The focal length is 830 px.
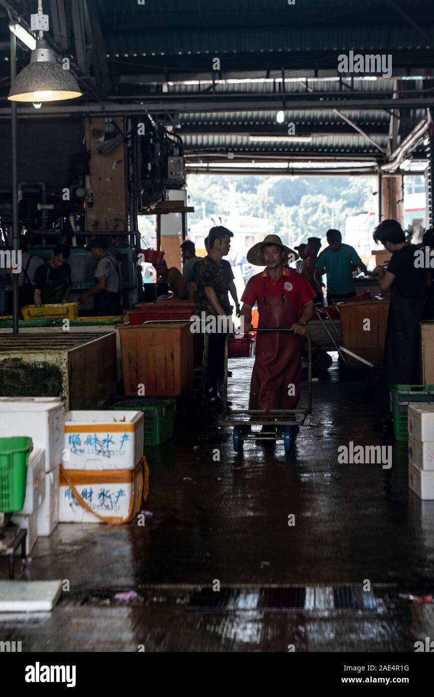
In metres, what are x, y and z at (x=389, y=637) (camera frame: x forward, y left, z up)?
(3.64, -0.76, -1.27)

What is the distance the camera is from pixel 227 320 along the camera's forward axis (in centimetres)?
906

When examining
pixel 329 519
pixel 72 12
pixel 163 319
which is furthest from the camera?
pixel 72 12

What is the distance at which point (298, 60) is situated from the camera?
1434 centimetres

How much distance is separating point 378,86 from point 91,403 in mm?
15574

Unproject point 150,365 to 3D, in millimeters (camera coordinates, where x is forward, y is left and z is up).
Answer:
(8508, 689, -173)

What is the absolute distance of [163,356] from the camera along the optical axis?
8477 mm

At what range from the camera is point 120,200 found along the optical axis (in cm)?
1446

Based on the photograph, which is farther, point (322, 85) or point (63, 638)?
point (322, 85)

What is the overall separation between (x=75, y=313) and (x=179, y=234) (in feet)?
51.0

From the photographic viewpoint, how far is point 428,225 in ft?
62.7

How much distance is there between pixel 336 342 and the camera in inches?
471

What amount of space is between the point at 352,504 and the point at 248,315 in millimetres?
2441

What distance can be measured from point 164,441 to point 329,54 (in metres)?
8.92

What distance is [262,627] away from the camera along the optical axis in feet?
12.4

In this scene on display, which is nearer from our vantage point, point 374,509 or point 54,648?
point 54,648

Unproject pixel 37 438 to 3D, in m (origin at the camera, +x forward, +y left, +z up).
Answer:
(4.95, 1.08, -0.54)

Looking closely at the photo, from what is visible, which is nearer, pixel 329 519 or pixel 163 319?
pixel 329 519

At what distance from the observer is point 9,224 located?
533 inches

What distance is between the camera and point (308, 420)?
9.05 m

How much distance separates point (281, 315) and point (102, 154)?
796cm

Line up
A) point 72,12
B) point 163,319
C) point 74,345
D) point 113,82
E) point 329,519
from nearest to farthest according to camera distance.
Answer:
point 329,519
point 74,345
point 163,319
point 72,12
point 113,82
